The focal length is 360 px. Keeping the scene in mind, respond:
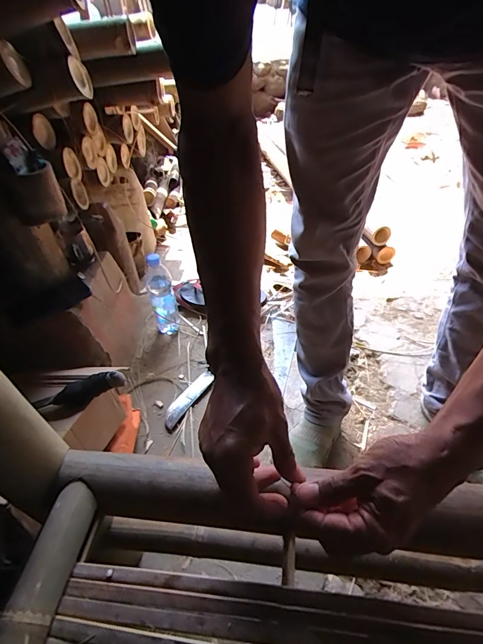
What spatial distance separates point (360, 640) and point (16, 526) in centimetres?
46.5

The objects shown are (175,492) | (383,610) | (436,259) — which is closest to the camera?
(383,610)

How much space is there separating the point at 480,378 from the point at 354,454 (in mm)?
549

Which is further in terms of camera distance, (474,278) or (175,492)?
(474,278)

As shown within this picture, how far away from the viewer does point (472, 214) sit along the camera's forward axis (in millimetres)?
527

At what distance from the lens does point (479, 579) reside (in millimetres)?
447

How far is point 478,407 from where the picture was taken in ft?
0.858

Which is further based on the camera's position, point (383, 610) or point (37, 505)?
point (37, 505)

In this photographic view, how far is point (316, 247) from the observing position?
1.779ft

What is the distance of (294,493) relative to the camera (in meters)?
0.320

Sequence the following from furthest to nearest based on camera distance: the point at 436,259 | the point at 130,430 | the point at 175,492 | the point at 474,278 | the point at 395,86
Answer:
the point at 436,259
the point at 130,430
the point at 474,278
the point at 395,86
the point at 175,492

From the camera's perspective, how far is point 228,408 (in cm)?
31.1

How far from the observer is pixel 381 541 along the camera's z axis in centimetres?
27.0

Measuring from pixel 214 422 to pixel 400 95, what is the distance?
1.460 ft

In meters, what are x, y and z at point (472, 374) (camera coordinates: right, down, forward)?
(0.177, 0.041, 0.279)

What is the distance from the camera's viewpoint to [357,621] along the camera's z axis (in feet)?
0.976

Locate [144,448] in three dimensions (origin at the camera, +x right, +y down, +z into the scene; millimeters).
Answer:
(-207, 271, 767)

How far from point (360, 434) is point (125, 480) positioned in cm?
58.5

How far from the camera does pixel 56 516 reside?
0.363 metres

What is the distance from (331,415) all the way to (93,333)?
533mm

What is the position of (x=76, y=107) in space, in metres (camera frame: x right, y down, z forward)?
(-0.377, -0.487, 0.821)

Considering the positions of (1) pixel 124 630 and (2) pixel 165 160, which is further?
(2) pixel 165 160

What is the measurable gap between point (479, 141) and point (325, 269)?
0.248 metres
